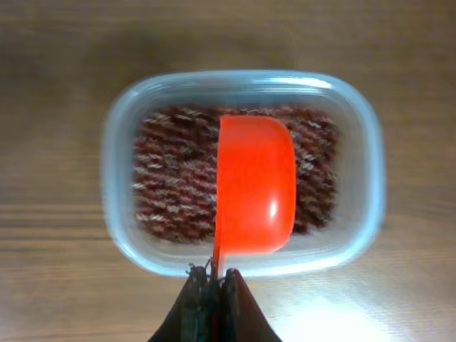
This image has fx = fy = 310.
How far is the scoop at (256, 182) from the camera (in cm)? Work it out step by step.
True size ~ 5.1 cm
Opposite edges: (253, 252), (259, 117)
Apparent size = sqrt((259 - 253)**2 + (252 - 117)**2) = 135 px
Distance = focal length * true size / apparent size = 310 * 5.1 / 135 = 11.7 cm
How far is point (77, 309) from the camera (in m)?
0.24
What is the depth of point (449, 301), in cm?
26.1
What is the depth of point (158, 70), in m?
0.25
